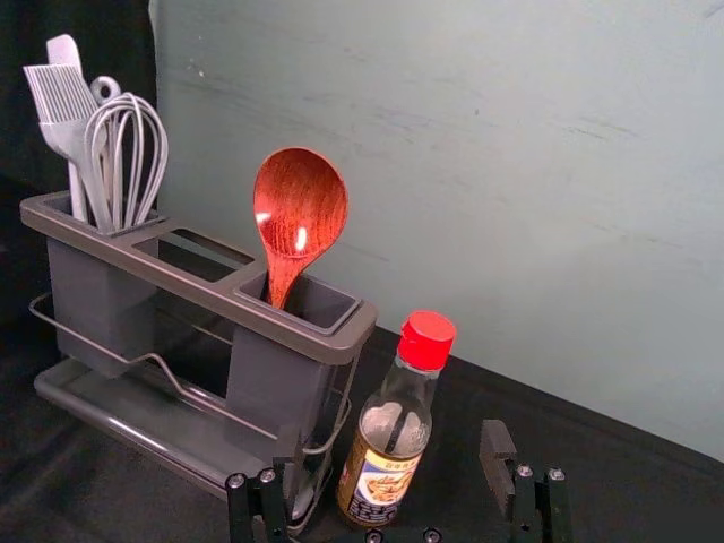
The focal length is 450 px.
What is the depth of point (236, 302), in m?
0.245
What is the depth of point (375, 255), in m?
0.874
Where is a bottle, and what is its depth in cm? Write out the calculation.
Pixel: (390, 434)
Edge pixels: (363, 406), (430, 431)
Size in pixels = sqrt((430 - 363)^2 + (431 - 406)^2) = 72 px
True size: about 4.6 cm
Distance = focal length * true size / size in pixels = 450 * 4.6 / 72 = 28.8 cm
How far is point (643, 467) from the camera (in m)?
0.464
